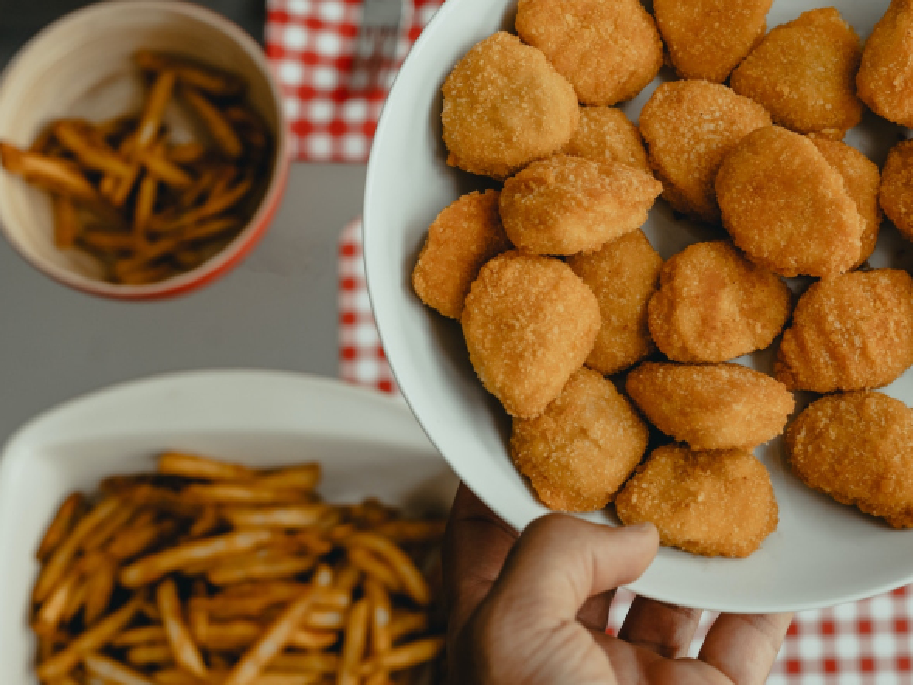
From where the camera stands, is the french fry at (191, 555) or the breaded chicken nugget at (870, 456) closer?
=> The breaded chicken nugget
